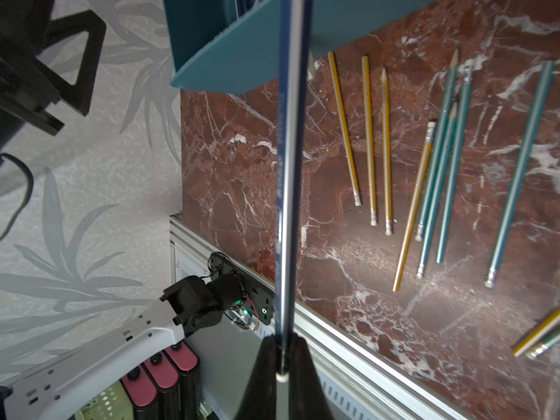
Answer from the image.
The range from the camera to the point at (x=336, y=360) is 15.0 inches.
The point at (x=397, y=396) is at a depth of 12.5 inches.
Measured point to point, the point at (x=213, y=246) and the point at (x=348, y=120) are 16.0 inches apart.
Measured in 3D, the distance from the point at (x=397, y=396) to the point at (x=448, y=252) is 8.1 inches.
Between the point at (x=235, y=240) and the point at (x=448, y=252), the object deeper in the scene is the point at (x=235, y=240).
